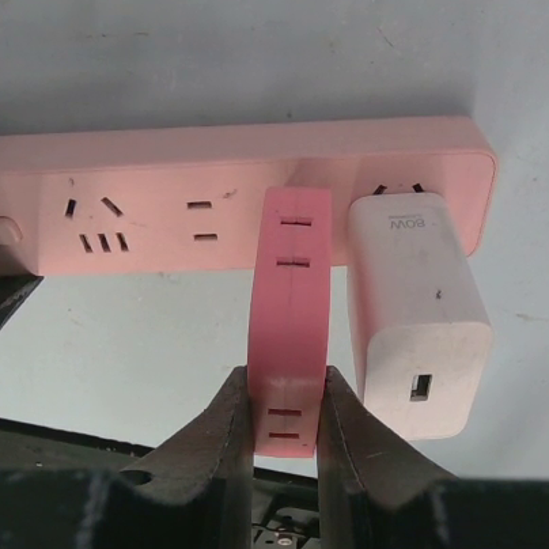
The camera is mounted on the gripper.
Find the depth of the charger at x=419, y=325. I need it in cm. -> 13.4 cm
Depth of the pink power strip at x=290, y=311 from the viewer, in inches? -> 4.6 in
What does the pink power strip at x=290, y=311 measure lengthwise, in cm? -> 6.9 cm
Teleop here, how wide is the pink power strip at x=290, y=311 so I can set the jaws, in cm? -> 1.7 cm
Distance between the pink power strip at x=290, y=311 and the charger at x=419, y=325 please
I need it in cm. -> 3.6 cm
